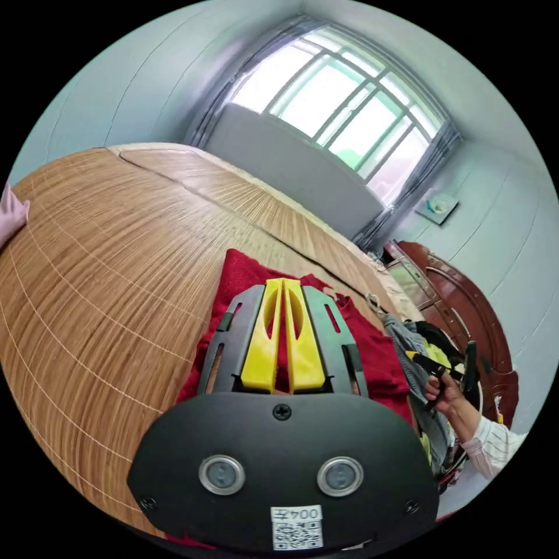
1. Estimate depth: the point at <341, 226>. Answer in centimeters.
The point at <341, 226> sits about 233.8 cm away.
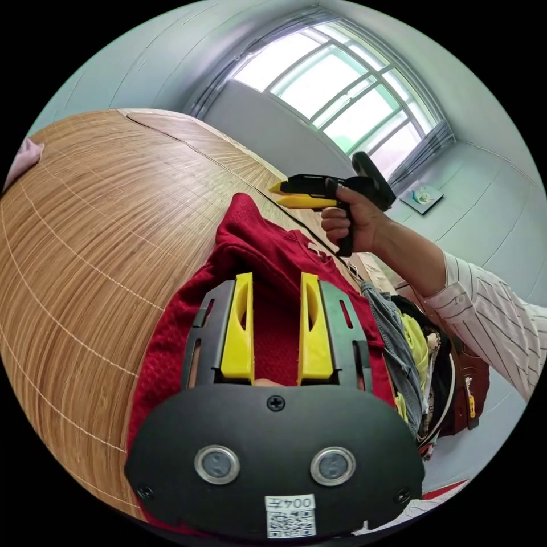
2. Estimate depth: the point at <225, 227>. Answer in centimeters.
The point at <225, 227> sits about 24.8 cm away.
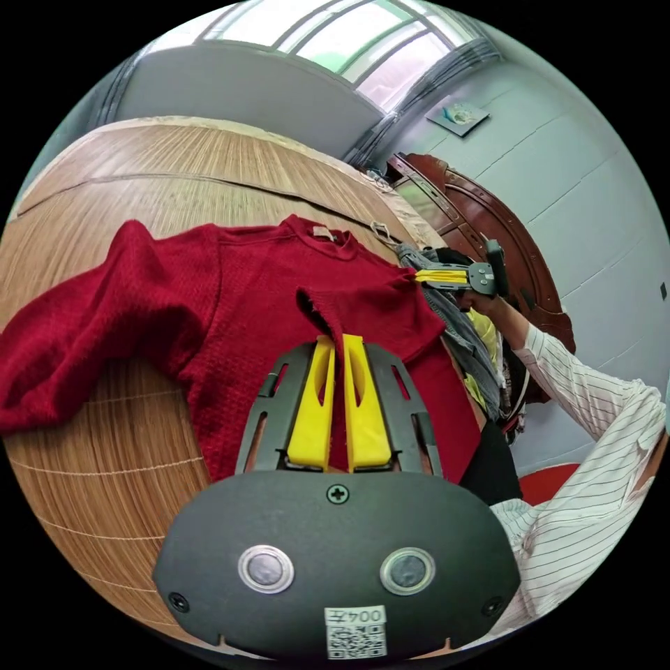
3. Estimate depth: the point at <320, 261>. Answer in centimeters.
The point at <320, 261> sits about 38.3 cm away.
